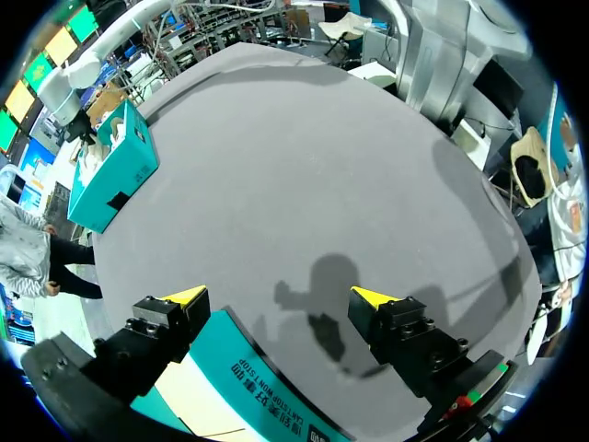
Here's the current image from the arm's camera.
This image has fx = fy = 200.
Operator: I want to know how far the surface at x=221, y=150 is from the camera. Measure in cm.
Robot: 39.9 centimeters
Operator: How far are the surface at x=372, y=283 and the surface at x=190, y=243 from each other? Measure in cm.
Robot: 32.4 centimeters
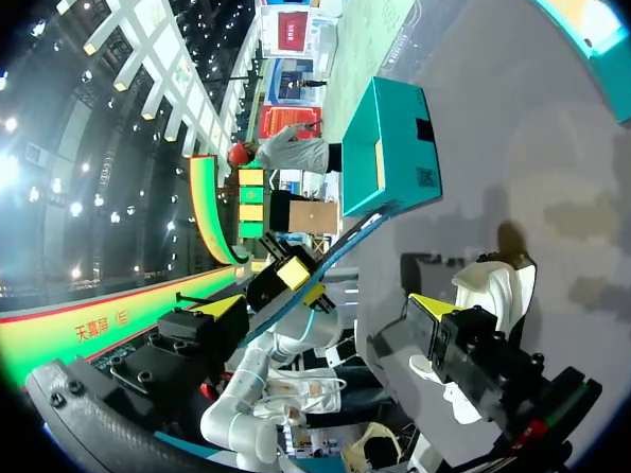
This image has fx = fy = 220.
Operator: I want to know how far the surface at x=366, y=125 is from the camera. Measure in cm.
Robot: 65.6 centimeters
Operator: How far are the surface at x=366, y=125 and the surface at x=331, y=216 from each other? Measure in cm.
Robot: 464.1 centimeters
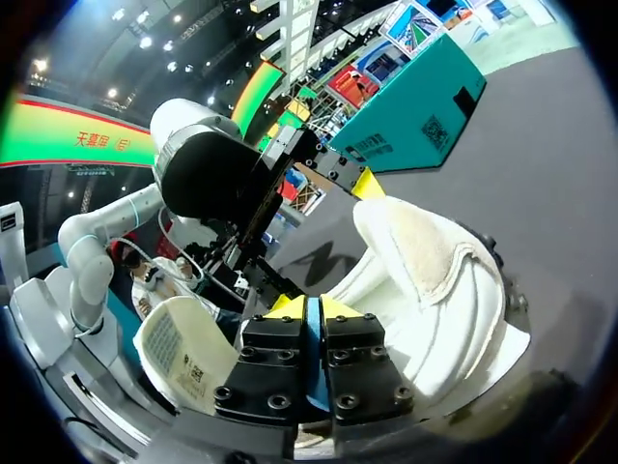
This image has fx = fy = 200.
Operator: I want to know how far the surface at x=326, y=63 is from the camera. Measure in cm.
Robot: 645.0 centimeters
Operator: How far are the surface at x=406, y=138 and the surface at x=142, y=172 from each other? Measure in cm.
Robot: 730.8 centimeters
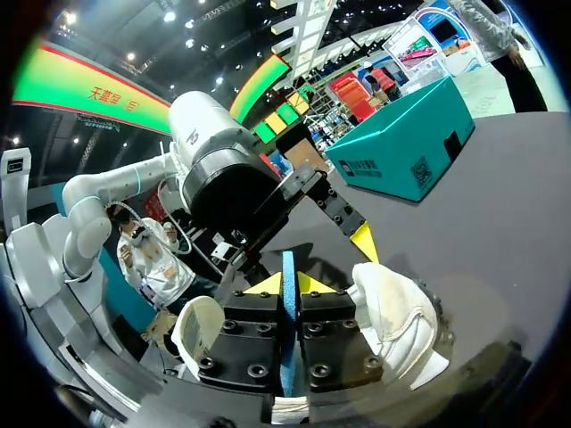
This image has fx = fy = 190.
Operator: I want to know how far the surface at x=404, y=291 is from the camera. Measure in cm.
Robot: 8.3 centimeters
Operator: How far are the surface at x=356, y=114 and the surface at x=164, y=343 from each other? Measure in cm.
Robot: 795.6 centimeters
